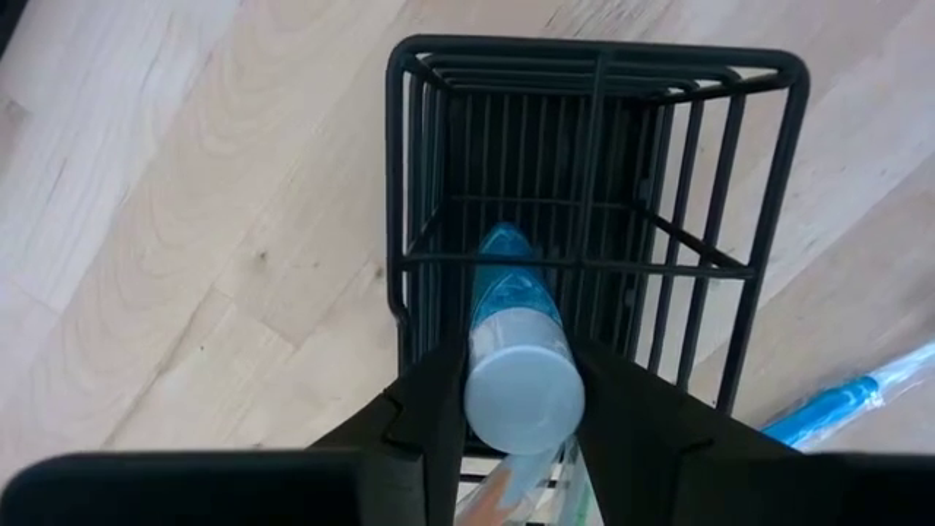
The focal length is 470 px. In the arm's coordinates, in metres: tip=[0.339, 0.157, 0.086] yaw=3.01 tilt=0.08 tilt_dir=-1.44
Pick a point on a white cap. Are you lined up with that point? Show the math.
White cap: at (525, 396)
Going straight down, the gripper lands at: (515, 350)
Gap right in the image: about -0.001 m
Gap up in the image: about 0.004 m
Image right, in the arm's axes = (cos(yaw), sin(yaw)) = (cos(3.01), sin(3.01)) = (-0.991, 0.131)
Image up, in the arm's axes = (-sin(yaw), cos(yaw)) = (-0.131, -0.991)
Move = gap right * image right + gap up * image up = -0.001 * (-0.991, 0.131) + 0.004 * (-0.131, -0.991) = (0.000, -0.004) m
Goal = tip + move = (0.339, 0.157) + (0.000, -0.004) = (0.339, 0.153) m
Length of the move = sqrt(0.000^2 + (-0.004)^2) = 0.004 m
Lined up (within 0.02 m)? 0.004 < 0.02, so yes
